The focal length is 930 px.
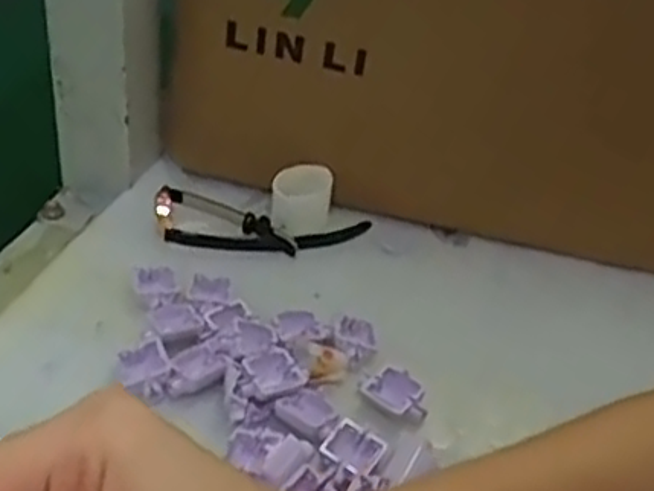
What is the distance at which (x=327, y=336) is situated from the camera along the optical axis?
0.391 m

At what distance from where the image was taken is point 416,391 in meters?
0.371

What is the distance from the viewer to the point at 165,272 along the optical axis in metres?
0.411

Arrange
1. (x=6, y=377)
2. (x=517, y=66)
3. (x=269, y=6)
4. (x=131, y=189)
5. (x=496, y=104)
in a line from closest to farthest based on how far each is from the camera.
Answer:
(x=6, y=377) → (x=269, y=6) → (x=131, y=189) → (x=517, y=66) → (x=496, y=104)

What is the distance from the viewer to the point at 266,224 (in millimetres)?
455

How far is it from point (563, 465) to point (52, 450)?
0.494ft

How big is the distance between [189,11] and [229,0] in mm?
25

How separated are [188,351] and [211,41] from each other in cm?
15.8

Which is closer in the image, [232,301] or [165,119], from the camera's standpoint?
[232,301]

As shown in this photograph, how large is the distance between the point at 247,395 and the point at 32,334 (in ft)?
0.327

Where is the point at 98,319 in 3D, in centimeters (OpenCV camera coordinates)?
(-9.7, 3.1, 39.3)

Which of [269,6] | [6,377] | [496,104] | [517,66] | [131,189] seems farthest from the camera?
[496,104]

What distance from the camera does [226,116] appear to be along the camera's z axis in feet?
1.550

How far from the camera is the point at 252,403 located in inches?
14.02

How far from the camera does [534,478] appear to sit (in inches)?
10.80

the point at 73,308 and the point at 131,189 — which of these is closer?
the point at 73,308

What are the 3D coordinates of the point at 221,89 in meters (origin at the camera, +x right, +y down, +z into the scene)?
(-0.053, -0.078, 0.463)

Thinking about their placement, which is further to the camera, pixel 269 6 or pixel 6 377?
pixel 269 6

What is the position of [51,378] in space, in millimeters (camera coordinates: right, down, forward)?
(-111, 54, 371)

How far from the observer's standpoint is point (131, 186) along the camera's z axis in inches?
18.77

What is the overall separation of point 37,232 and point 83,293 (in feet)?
0.229

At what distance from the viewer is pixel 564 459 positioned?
281mm

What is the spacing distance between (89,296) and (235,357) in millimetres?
80
